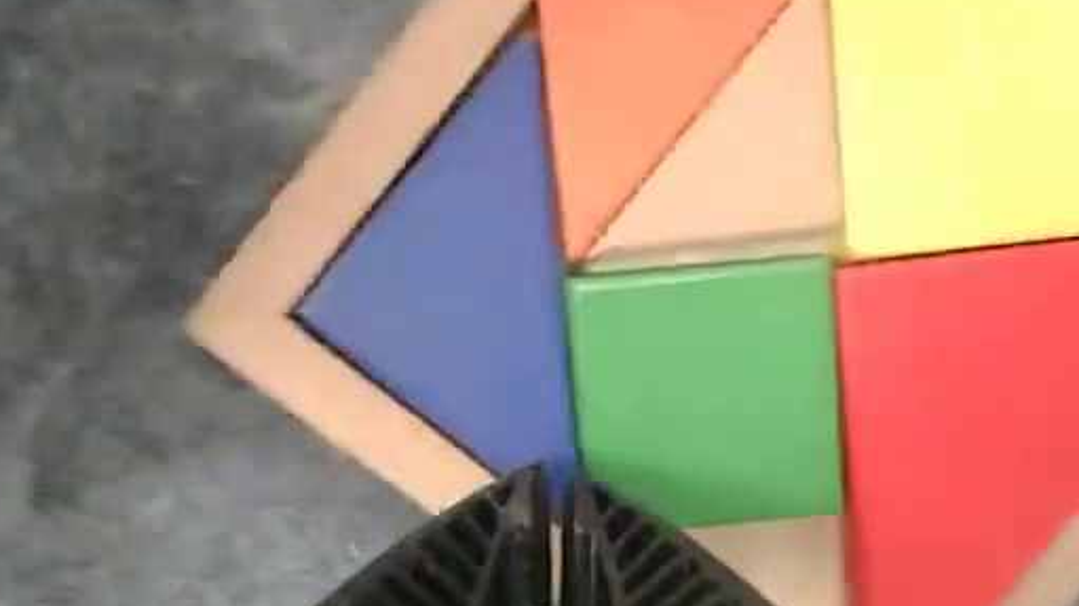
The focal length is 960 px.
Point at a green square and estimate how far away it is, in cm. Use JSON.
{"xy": [704, 389], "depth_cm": 12.5}
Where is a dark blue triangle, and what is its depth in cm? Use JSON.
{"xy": [450, 292], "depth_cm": 12.3}
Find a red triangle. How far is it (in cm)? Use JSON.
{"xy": [1010, 412], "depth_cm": 12.9}
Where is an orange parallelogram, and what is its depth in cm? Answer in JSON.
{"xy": [672, 11], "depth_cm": 12.3}
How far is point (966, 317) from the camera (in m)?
0.126
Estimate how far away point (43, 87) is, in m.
0.124
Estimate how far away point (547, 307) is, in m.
0.125
